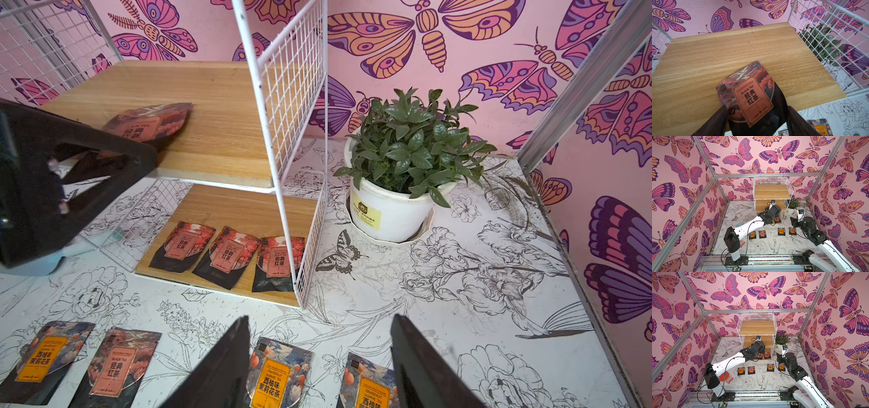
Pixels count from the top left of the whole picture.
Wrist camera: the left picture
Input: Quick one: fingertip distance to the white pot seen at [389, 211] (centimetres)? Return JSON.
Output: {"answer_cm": 26}
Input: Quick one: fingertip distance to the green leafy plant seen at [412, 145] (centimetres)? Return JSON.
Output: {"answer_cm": 22}
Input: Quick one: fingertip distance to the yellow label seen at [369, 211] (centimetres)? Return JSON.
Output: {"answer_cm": 27}
